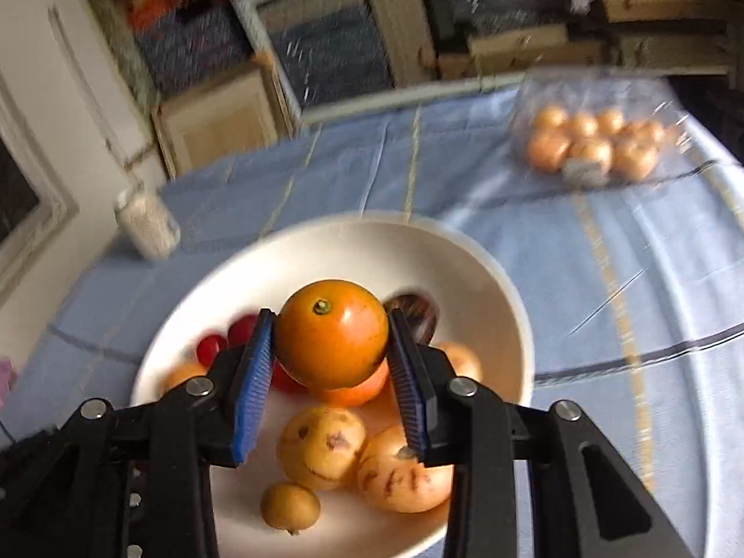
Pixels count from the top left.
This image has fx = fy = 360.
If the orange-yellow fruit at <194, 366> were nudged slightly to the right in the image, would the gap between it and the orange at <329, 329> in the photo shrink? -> Yes
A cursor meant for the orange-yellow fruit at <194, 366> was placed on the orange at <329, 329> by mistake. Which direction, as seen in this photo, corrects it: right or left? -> Left
